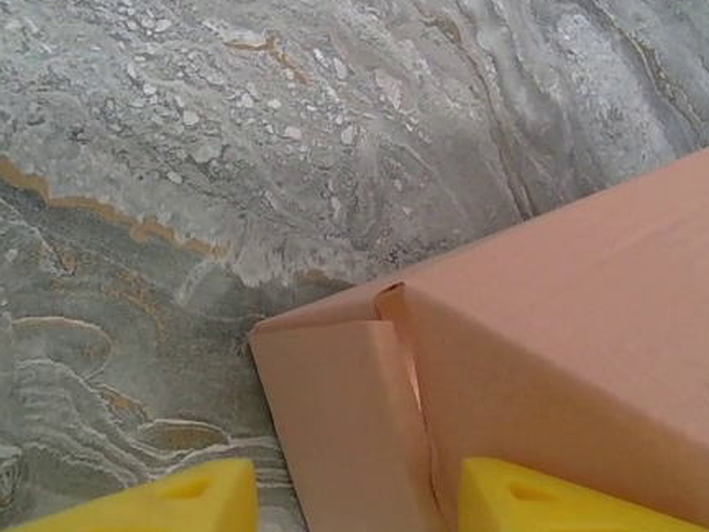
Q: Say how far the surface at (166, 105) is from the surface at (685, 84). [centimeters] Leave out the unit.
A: 23.7
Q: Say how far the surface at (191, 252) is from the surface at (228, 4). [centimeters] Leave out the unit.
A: 5.7
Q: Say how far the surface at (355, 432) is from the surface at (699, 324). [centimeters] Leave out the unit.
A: 5.7
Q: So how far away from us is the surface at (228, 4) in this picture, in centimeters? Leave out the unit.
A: 14.1
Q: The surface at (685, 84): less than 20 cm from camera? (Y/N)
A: N
